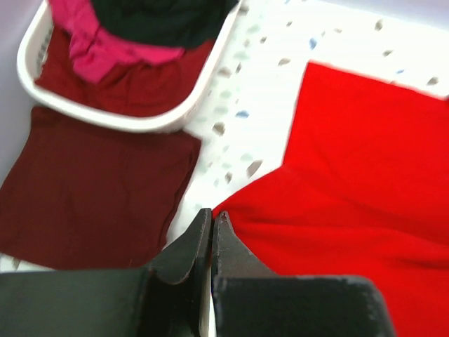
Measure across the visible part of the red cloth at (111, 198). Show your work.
Physical size ≈ 23.1 cm
Opposite edges: (6, 180), (176, 210)
Size in pixels = √((176 − 6)² + (210 − 180)²) = 173 px
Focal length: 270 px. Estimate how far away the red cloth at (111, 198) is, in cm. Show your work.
Depth = focal length × physical size ÷ size in pixels = 270 × 23.1 ÷ 173 = 36.1 cm
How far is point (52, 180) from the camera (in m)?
0.356
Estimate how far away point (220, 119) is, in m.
0.386
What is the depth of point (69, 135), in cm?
36.9
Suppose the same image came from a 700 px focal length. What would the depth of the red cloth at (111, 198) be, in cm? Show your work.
Depth = focal length × physical size ÷ size in pixels = 700 × 23.1 ÷ 173 = 93.5 cm
